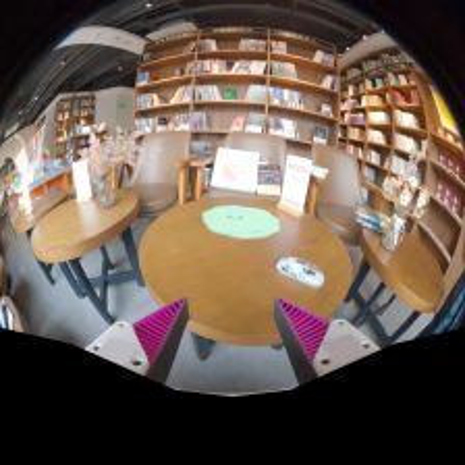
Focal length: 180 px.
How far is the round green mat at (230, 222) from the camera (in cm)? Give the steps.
Physical size ~ 24.8 cm
Opposite edges: (204, 222), (279, 222)
Size in pixels = 279 - 204 = 75 px
Distance = focal length * physical size / size in pixels = 180 * 24.8 / 75 = 59.5 cm
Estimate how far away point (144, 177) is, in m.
1.274
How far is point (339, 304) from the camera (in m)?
0.312
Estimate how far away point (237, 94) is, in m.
1.828
